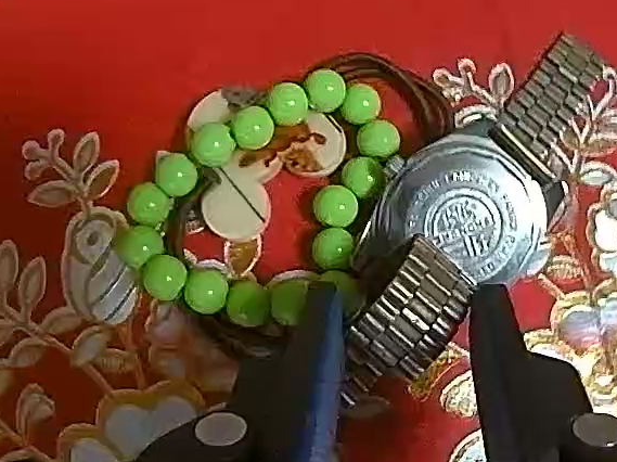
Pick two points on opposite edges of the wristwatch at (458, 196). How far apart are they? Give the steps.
Physical size ≈ 3.6 cm
Edges: (418, 151), (528, 275)
Size in pixels = sqrt((528 - 418)^2 + (275 - 151)^2) = 166 px
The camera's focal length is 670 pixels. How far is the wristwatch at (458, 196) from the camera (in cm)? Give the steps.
Depth = focal length * physical size / size in pixels = 670 * 3.6 / 166 = 14.5 cm
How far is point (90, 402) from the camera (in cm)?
12.6
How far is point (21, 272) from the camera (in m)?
0.133
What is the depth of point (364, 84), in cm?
16.3
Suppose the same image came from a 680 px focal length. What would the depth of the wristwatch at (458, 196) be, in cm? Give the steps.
Depth = focal length * physical size / size in pixels = 680 * 3.6 / 166 = 14.7 cm
